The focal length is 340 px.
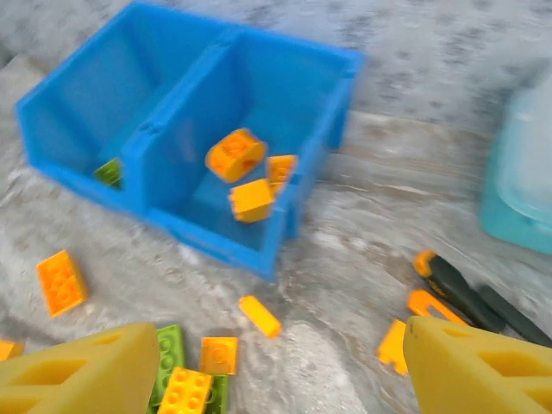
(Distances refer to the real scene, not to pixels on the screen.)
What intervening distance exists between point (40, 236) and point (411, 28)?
1.586 ft

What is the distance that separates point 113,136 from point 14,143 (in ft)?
0.48

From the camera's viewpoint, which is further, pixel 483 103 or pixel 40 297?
pixel 483 103

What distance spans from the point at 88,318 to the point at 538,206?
439mm

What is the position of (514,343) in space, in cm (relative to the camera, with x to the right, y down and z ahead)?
(5.1, 2.9, 7.2)

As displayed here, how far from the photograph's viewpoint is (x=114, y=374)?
7.1cm

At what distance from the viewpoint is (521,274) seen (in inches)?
13.32

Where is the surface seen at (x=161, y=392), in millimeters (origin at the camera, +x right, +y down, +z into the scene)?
(-102, 163, 295)

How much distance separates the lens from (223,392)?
28.5 centimetres

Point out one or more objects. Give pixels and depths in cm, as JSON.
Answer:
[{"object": "green brick", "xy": [108, 171], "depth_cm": 40.6}, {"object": "pale blue lidded case", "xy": [526, 172], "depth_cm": 29.0}, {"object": "blue bin", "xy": [225, 242], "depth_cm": 31.4}]

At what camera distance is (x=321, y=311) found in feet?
1.09

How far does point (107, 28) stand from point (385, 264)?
16.58 inches

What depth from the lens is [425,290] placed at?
33.6 centimetres

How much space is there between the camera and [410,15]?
0.35m

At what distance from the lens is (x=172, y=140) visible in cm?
33.5

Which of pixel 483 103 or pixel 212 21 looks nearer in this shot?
pixel 212 21

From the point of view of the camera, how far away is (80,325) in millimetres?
340

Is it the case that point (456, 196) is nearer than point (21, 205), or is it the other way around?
point (456, 196)
